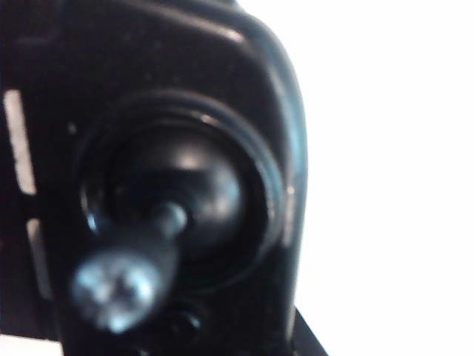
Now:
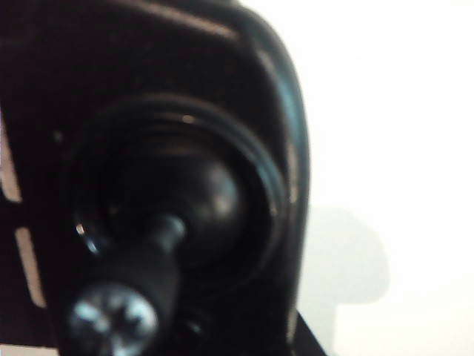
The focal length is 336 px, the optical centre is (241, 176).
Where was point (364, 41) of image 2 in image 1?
out of view
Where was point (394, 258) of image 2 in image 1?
out of view
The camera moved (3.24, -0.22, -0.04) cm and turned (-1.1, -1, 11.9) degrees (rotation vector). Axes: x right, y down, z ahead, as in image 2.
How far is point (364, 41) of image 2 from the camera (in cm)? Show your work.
Match in image 1: out of view, so can't triangulate
Estimated depth ~ 7.4 cm
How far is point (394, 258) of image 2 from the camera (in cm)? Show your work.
Match in image 1: out of view, so can't triangulate
Estimated depth ~ 9.7 cm
